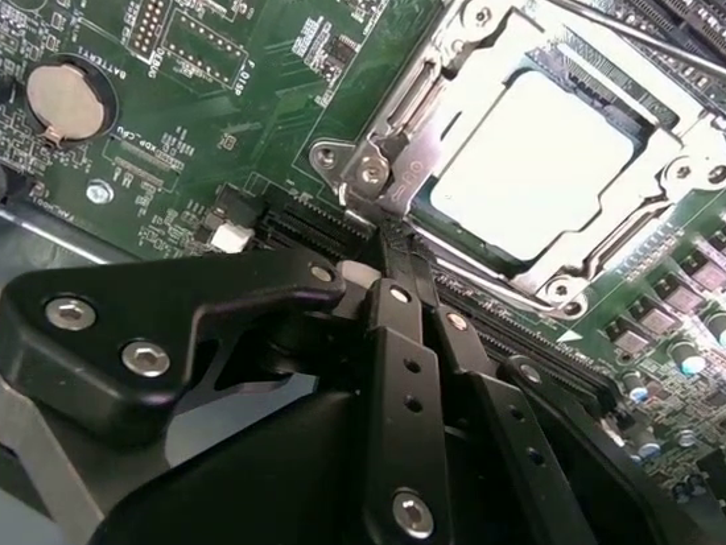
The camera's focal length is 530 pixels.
Operator: Who's farther from the camera here, point (x=256, y=186) or point (x=180, y=261)?
Robot: Point (x=256, y=186).
Operator: Camera-to-point (x=545, y=384) range?
Robot: 11.5 centimetres.
Operator: Quick one: point (x=598, y=331) or point (x=391, y=45), which is farther out from the camera?
Robot: Point (x=598, y=331).
